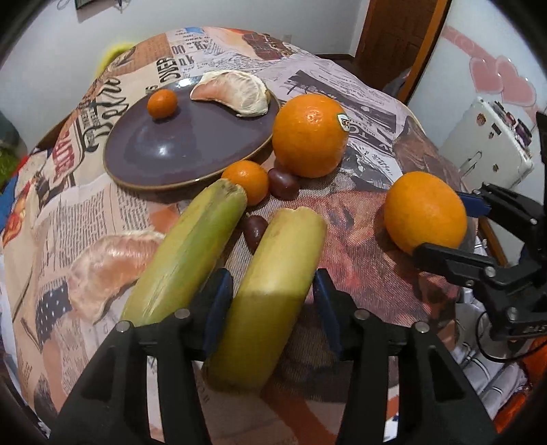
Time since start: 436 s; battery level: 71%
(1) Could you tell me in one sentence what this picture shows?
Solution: A black robotic gripper is reaching over various fruits and a dark round plate set out on a cloth with a printed pattern.
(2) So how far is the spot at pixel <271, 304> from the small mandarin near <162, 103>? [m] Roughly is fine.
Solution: about 0.23 m
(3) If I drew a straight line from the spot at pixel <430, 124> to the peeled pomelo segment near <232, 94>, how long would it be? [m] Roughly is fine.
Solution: about 1.32 m
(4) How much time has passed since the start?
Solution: 436 s
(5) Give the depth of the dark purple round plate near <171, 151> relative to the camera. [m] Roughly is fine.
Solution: about 0.18 m
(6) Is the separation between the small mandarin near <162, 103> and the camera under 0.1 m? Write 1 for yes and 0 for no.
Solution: 0
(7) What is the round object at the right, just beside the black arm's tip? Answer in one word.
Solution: Orange
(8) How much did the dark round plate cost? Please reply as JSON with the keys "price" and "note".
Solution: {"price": null, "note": "The photo can't show what the plate cost."}
